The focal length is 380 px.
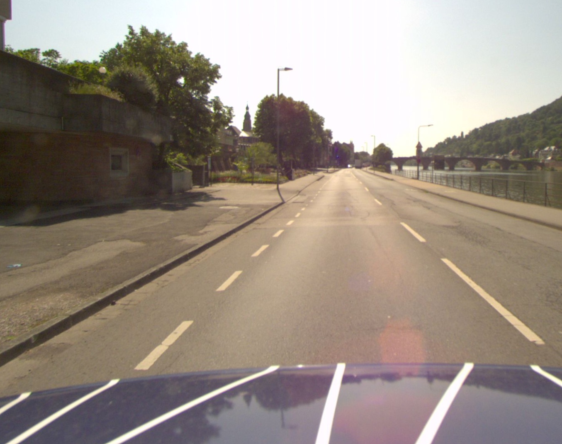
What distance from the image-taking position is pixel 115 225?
1139 cm

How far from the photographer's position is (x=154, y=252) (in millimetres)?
8365

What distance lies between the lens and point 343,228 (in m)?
10.5

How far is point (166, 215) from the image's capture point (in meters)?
13.6

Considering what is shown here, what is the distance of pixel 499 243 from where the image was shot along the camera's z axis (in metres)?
8.07

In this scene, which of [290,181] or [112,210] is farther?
[290,181]

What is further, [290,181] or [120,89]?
[290,181]

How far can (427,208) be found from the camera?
15.4 metres

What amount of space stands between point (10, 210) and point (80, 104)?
13.4ft

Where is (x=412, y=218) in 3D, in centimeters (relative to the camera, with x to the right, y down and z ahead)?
(454, -10, 1240)

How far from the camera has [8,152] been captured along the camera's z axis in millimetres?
13719

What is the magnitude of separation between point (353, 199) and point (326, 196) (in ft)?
9.88

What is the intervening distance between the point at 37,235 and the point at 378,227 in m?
8.37

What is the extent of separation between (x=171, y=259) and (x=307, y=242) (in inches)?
116

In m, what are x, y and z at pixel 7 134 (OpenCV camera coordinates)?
(-8.47, -2.88, 13.34)

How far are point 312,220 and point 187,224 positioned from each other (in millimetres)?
3946

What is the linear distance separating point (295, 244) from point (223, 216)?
5331 millimetres

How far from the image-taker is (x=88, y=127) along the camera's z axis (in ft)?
43.2

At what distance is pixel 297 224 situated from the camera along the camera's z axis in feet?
39.9

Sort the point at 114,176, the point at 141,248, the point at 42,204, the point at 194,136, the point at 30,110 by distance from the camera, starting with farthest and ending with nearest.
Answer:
the point at 194,136
the point at 114,176
the point at 42,204
the point at 30,110
the point at 141,248

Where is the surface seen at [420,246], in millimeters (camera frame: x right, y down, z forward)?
(2993, 525, 7717)

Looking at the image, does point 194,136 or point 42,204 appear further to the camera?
point 194,136

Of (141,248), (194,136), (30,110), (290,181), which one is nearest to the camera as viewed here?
(141,248)
